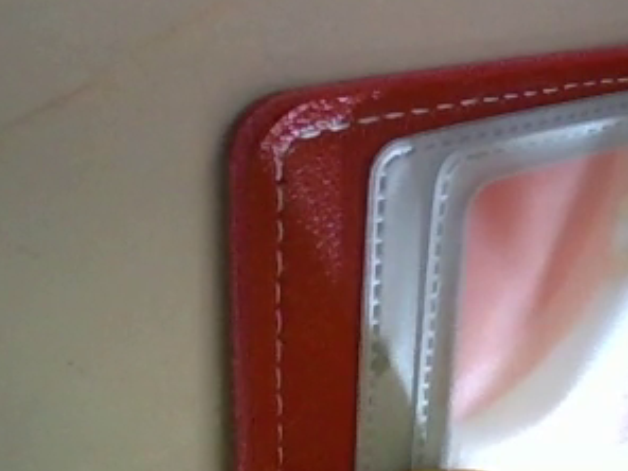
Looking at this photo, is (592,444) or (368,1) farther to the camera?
(592,444)

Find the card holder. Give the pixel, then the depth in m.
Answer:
(295, 272), 0.070 m

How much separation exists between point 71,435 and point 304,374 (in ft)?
0.064

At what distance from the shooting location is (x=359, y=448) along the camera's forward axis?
8.3 cm

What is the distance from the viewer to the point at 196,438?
0.257 ft

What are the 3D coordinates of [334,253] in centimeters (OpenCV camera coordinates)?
(0.2, 0.1, 7.1)

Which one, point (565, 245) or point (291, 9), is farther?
point (565, 245)

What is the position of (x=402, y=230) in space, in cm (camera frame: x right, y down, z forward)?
(0.8, -0.1, 7.4)

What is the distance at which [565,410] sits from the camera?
0.324ft

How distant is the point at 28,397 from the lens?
0.067m

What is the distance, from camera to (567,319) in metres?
0.092

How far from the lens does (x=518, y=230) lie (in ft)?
0.270

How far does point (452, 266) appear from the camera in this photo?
7.9 centimetres

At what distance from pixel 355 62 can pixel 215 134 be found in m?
0.014

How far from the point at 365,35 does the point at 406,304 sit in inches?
0.98

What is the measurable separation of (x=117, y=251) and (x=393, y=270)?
0.078 ft

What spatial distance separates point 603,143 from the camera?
0.280 ft
